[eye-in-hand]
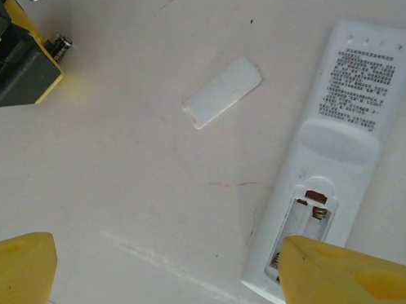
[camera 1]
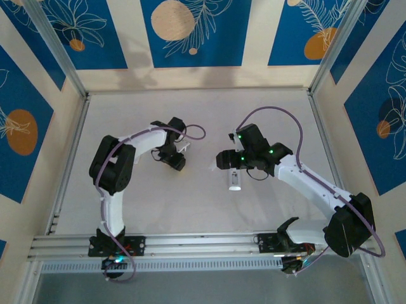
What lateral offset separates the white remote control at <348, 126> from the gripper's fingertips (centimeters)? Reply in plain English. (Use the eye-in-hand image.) To line the gripper up with the white remote control at <348, 126>, it needs to move 10.6 cm right.
